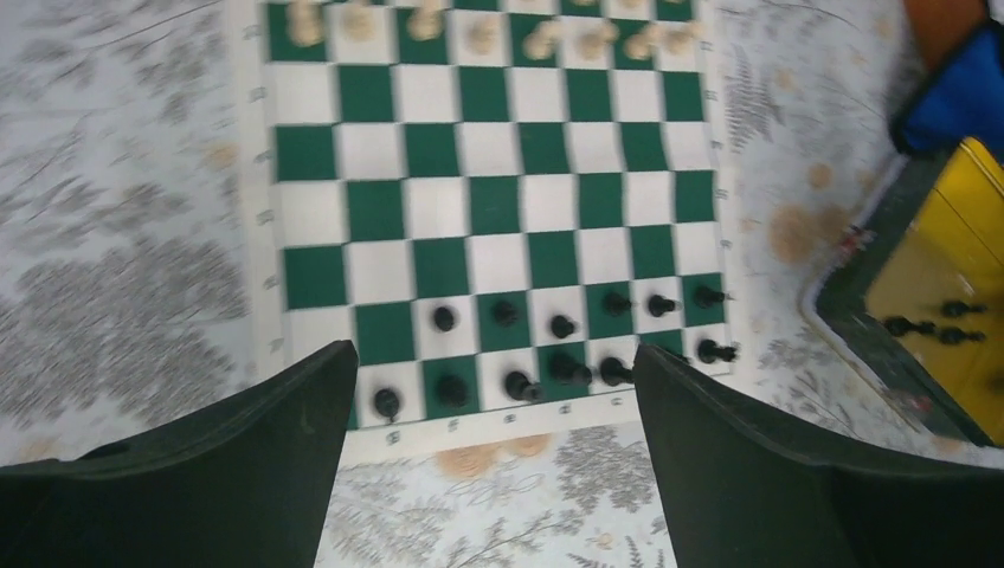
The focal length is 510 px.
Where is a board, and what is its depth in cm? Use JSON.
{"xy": [465, 180], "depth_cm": 32.2}
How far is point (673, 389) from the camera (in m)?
0.117
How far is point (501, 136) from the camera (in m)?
0.329
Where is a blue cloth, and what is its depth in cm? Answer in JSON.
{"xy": [953, 111], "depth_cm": 38.3}
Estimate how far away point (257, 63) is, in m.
0.294
